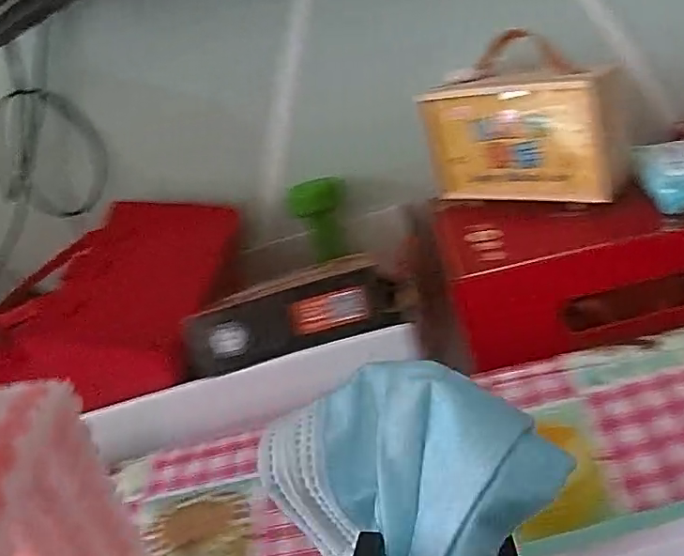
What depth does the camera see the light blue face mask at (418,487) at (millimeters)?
about 102 millimetres
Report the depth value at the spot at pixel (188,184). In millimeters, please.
about 779 millimetres
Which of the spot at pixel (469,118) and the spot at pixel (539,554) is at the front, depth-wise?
the spot at pixel (539,554)
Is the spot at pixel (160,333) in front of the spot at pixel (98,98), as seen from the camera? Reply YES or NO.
YES
